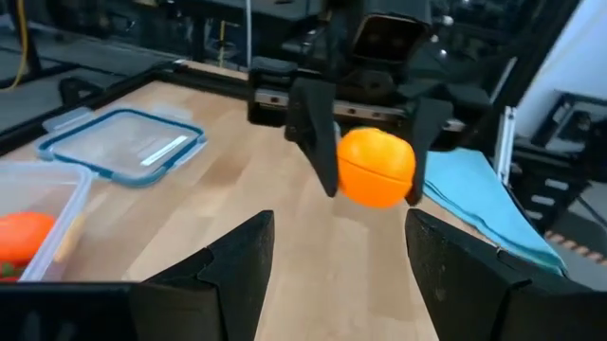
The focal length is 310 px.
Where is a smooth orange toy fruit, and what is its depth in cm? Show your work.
Location: (376, 155)
Edges: (376, 129), (376, 206)
Apparent span = 206 − 129 = 77 px
Physical span ≈ 4.9 cm
Distance = focal length × physical span ÷ apparent span = 310 × 4.9 ÷ 77 = 19.7 cm
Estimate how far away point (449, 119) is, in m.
0.225
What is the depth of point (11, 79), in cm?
229.6
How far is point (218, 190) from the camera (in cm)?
40.9
